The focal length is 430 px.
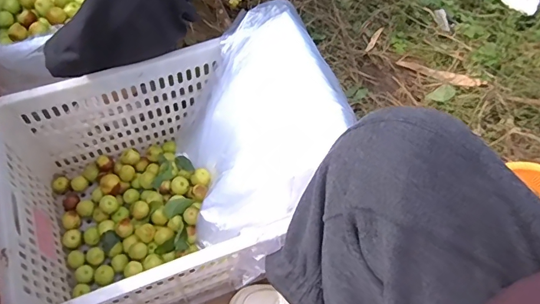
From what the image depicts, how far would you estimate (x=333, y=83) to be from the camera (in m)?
0.69

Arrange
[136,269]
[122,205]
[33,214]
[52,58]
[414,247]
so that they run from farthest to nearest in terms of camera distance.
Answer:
1. [122,205]
2. [136,269]
3. [33,214]
4. [52,58]
5. [414,247]

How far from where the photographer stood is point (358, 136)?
392 millimetres

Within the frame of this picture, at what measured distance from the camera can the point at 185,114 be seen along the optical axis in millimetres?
821

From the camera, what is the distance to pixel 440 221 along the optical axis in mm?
362

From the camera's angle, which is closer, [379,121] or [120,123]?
[379,121]

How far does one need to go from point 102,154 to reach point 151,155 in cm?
9.5

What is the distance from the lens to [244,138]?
71.6cm

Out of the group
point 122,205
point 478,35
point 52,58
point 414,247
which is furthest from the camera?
point 478,35

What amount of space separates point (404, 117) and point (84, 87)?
0.49 metres

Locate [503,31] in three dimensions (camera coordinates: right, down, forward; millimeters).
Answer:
(592, -310, 1169)

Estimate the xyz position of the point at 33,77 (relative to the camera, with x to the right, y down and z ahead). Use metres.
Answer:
(-0.447, -0.140, 0.770)

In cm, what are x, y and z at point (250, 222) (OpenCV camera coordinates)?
(-3.5, 11.6, 72.0)

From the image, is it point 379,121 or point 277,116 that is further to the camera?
point 277,116

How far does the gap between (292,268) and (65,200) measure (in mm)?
491

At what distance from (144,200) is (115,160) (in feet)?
0.36

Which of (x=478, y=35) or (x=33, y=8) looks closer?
(x=33, y=8)

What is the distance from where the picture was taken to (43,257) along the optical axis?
62.9cm

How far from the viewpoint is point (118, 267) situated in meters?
0.75

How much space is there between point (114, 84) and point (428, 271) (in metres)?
0.52

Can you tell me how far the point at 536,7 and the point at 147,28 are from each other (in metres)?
1.09

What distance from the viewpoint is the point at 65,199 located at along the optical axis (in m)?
0.80

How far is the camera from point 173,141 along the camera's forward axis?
34.50 inches
